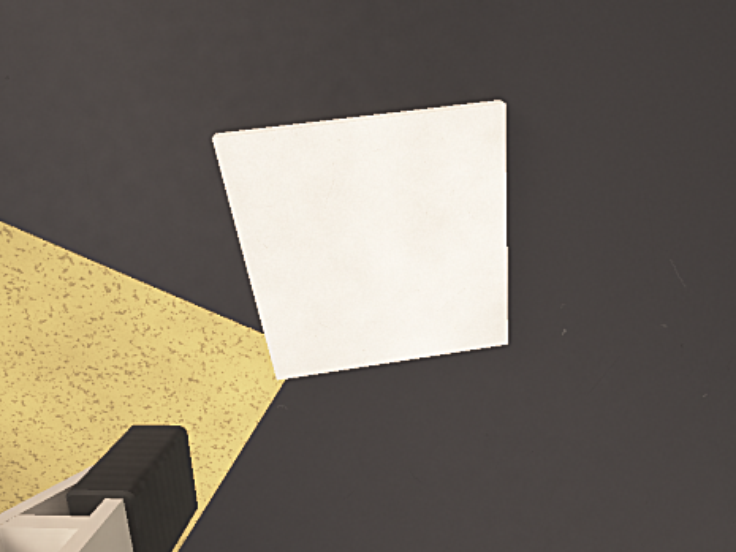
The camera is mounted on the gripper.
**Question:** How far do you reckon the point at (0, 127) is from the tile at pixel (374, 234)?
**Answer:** 0.130 m

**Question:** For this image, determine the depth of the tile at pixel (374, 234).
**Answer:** 0.230 m

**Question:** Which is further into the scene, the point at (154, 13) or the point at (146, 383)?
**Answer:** the point at (146, 383)

